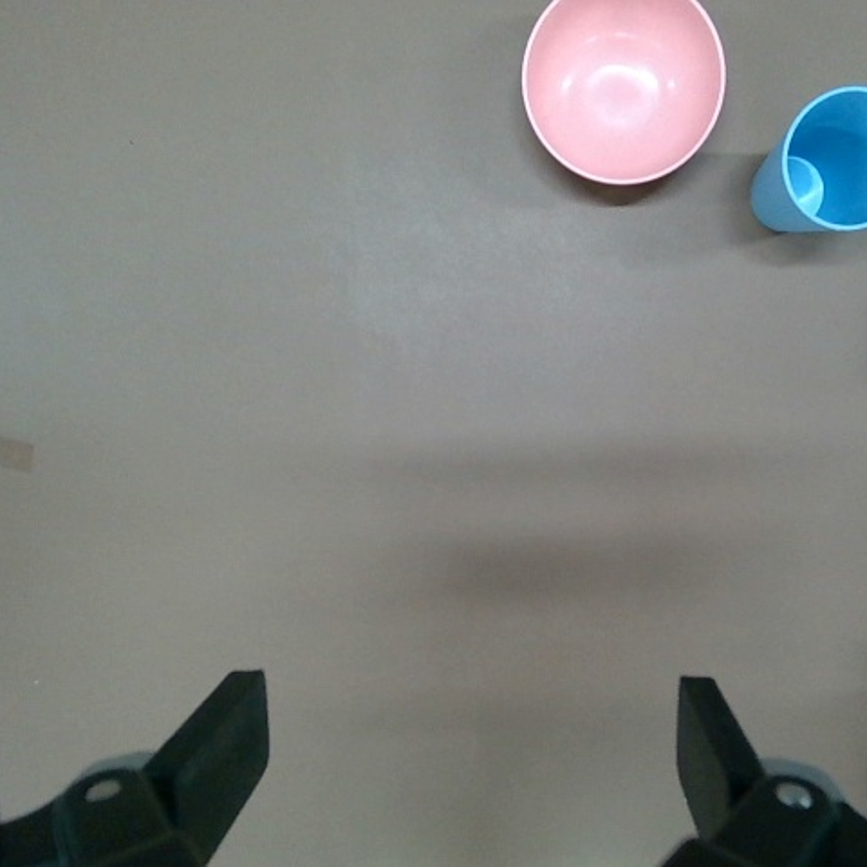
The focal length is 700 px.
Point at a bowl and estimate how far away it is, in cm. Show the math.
Position in the image: (622, 76)
Endpoints: (522, 92), (723, 92)
Size in pixels = 723 − 522 = 201 px
True size ≈ 13.6 cm
Depth = focal length × true size / size in pixels = 700 × 13.6 / 201 = 47.4 cm
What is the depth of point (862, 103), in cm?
42.2
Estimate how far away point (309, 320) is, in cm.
53.8
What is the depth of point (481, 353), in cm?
54.1
